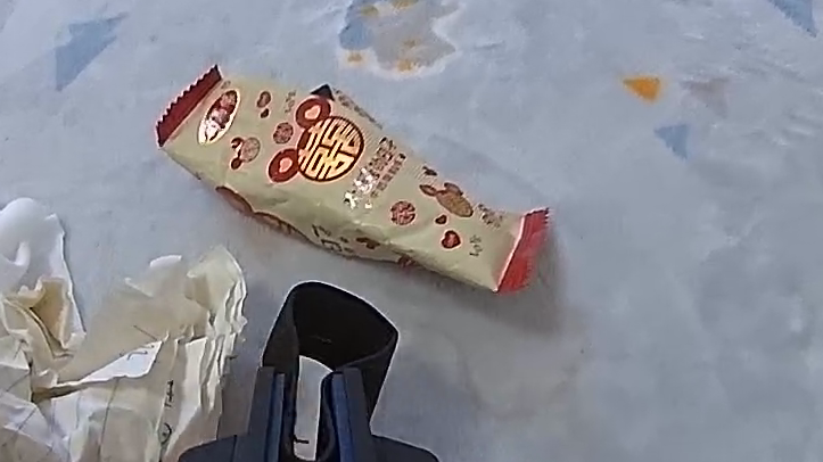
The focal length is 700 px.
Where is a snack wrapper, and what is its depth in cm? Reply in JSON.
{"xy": [296, 157], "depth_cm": 20.8}
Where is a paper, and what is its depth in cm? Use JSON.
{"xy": [68, 419], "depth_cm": 14.4}
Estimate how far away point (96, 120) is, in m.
0.27
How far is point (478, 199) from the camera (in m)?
0.22
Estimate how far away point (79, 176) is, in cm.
25.2
